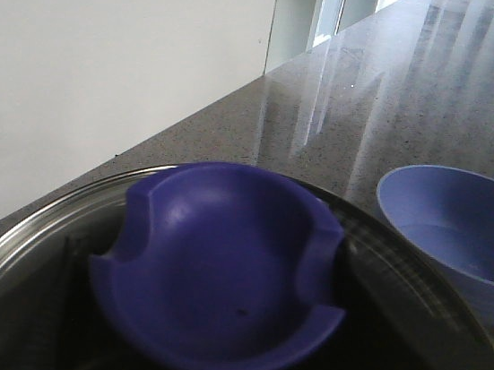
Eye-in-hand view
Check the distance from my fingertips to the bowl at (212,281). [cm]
1.7 cm
